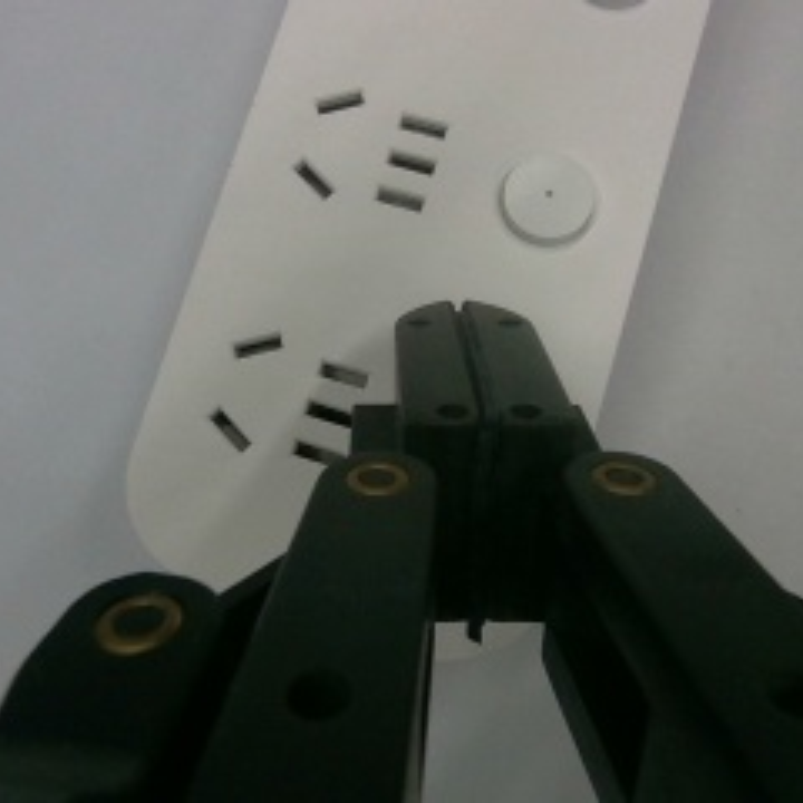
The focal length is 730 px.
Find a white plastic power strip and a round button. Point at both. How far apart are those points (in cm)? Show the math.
White plastic power strip: pixel (446, 175), depth ≈ 11.6 cm
Round button: pixel (547, 189), depth ≈ 11.4 cm
Difference in the image plane ≈ 1.6 cm
Depth difference = 11.6 − 11.4 = 0.2 cm
Distance = √(difference in the image plane² + depth difference²) = √(1.6² + 0.2²) = 1.6 cm
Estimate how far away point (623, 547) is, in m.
0.066
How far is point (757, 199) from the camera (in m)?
0.143
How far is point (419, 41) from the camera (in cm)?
12.0
